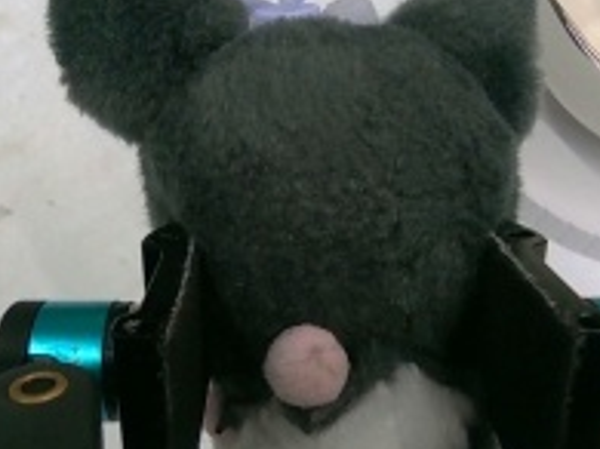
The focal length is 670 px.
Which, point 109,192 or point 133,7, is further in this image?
point 109,192

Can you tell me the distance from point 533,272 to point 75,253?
210 millimetres

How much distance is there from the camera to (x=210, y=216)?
78 mm

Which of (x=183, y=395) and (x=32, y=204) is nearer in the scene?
(x=183, y=395)

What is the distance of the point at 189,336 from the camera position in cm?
7.6

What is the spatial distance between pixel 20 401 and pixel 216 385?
27 millimetres

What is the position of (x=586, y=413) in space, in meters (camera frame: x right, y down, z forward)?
(0.030, 0.020, 0.071)

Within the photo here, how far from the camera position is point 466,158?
0.079 meters

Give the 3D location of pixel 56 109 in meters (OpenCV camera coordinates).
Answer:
(-0.105, -0.050, 0.286)

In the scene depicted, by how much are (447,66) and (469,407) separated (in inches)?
1.65

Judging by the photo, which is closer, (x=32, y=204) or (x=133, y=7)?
(x=133, y=7)

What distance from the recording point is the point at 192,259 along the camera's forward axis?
7.8cm

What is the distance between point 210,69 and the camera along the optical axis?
0.083 m

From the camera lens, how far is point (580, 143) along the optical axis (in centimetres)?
26.7

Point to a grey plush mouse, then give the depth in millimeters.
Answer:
(330, 201), 73 millimeters

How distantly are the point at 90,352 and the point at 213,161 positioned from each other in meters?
0.026

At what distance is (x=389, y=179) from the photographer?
0.074 m

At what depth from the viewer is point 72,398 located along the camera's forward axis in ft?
0.212
